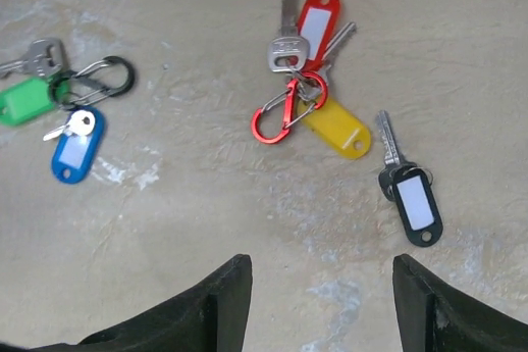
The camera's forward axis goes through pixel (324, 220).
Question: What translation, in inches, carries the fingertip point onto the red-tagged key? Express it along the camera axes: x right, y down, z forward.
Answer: [-0.1, -5.3, 3.2]

